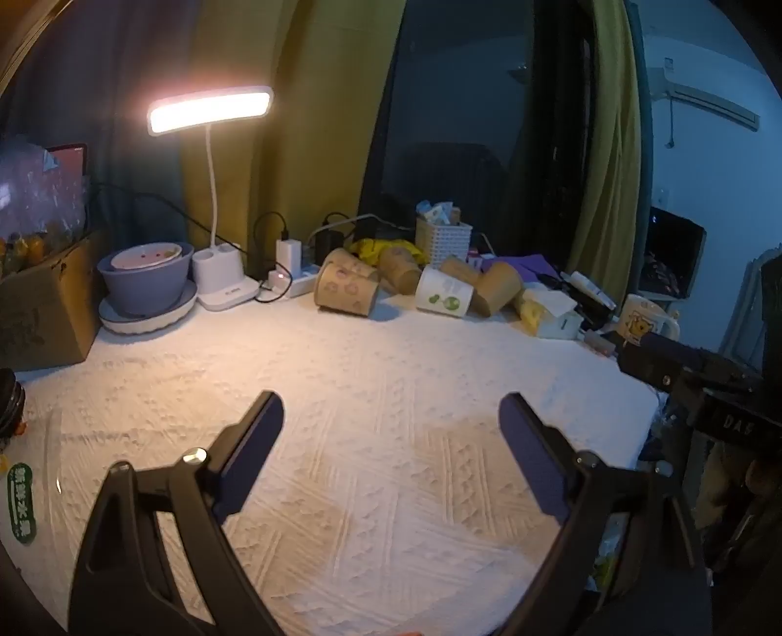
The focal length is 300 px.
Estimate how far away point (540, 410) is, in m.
0.290
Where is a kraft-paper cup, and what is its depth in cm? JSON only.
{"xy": [340, 290], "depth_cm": 41.7}
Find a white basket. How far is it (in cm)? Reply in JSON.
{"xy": [438, 241], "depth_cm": 59.5}
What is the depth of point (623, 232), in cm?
88.0
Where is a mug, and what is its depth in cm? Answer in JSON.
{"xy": [641, 316], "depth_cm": 39.9}
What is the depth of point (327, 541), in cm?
15.3
